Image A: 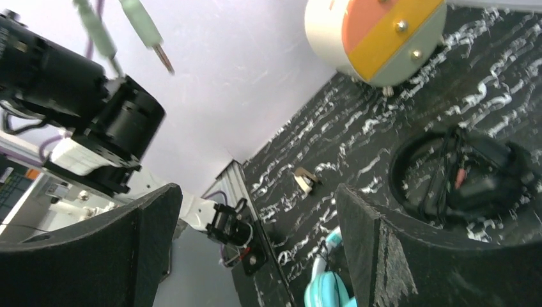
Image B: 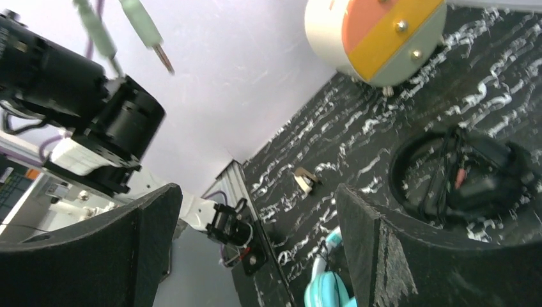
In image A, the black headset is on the right.
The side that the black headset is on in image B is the right.
